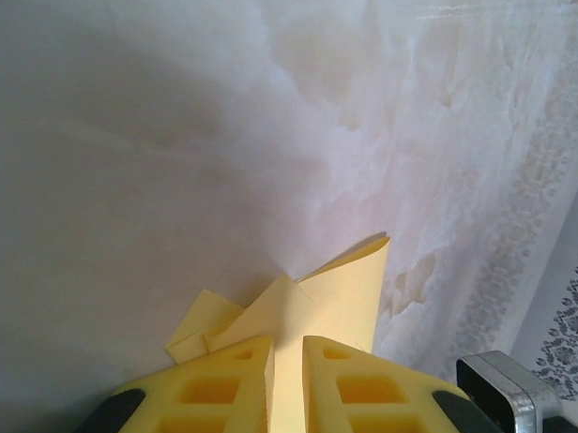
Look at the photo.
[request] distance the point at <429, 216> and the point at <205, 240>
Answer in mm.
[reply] 107 mm
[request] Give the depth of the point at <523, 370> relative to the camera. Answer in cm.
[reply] 16.9 cm
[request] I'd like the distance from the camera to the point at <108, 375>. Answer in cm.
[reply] 6.3 cm
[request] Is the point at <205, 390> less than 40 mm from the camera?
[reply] no
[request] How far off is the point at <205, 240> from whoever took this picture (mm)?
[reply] 69 mm
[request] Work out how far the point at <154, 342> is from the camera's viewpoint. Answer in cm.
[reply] 6.8 cm
